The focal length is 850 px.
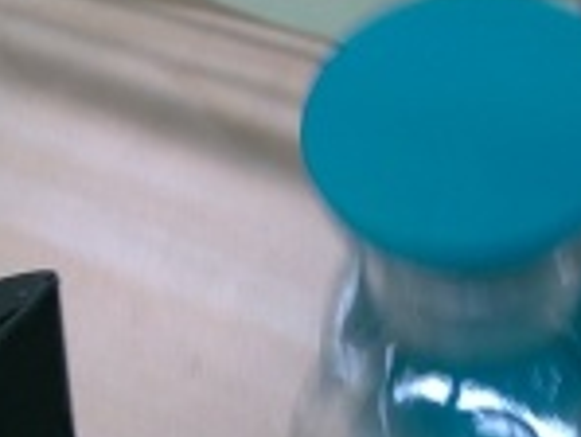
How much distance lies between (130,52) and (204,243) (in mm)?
81

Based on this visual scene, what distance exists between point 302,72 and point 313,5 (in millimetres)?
24

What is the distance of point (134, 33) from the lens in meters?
0.29

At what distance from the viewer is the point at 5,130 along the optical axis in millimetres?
284

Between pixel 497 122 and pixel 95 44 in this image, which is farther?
pixel 95 44

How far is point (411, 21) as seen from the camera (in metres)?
0.12

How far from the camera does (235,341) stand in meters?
0.23

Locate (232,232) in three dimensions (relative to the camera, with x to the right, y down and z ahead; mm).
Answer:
(-16, 4, 246)

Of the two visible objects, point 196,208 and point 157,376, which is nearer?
point 157,376

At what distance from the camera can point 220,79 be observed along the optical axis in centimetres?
27.4

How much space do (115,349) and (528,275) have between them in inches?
6.23

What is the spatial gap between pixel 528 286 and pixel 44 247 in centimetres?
18.4

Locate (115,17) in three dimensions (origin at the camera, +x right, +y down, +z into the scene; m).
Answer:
(-0.059, -0.069, 0.298)

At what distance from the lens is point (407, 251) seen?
9.8 centimetres

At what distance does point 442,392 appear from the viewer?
135 mm

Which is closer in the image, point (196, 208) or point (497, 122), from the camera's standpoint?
point (497, 122)

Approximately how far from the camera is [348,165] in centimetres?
10.6

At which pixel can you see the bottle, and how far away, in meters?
(477, 255), 0.096 meters
